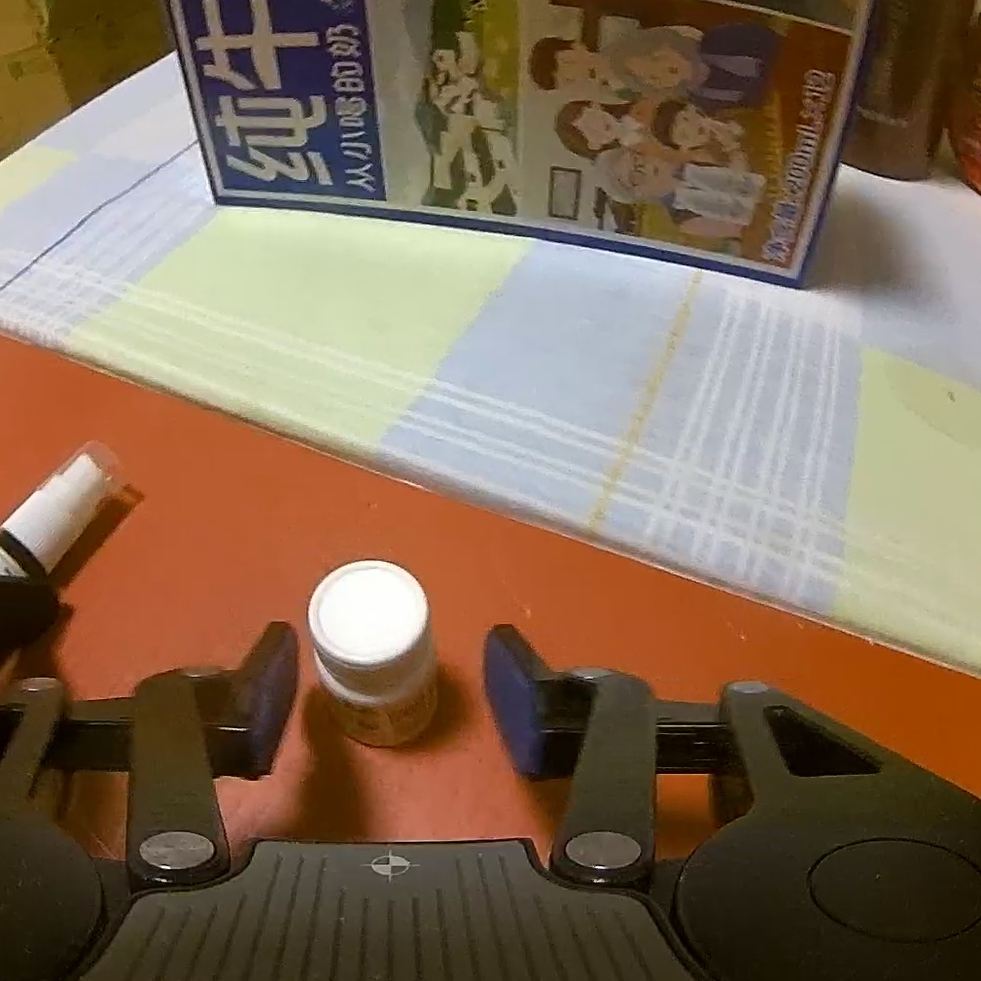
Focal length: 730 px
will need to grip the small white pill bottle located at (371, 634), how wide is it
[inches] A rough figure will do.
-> 1 inch
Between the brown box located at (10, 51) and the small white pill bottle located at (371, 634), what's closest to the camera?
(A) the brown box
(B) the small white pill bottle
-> B
